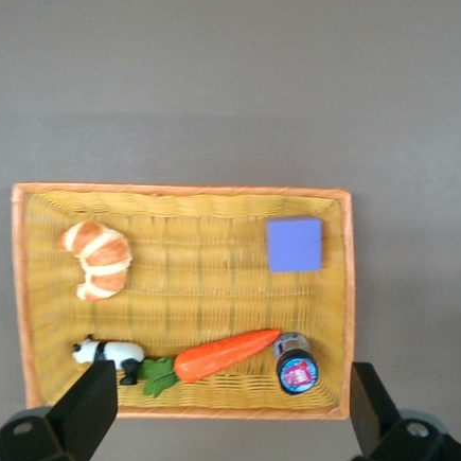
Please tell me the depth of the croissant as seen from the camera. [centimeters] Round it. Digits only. 49
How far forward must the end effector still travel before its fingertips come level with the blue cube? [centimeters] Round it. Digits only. 32
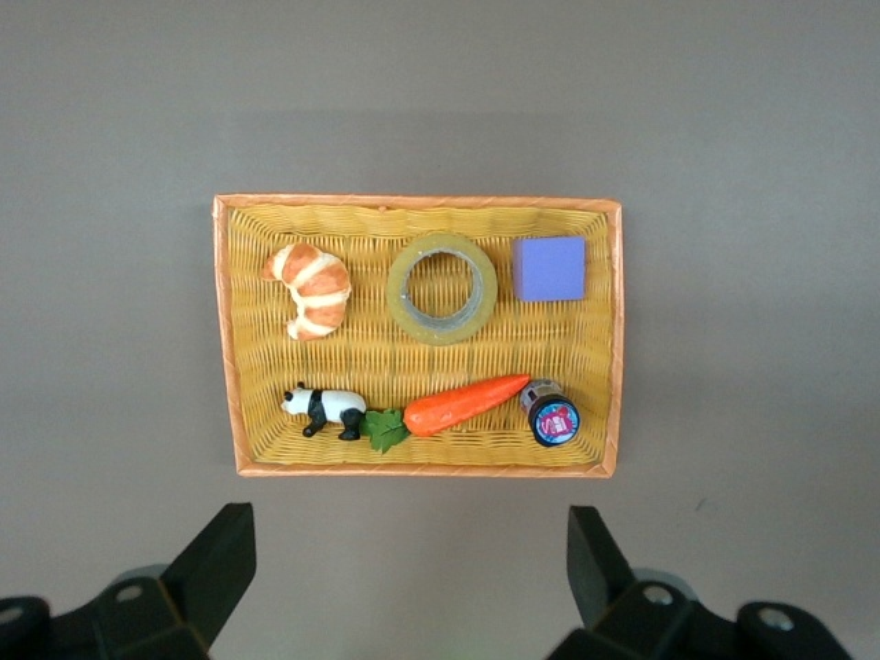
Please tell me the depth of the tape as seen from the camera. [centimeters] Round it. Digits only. 54
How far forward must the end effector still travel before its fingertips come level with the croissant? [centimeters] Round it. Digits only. 37
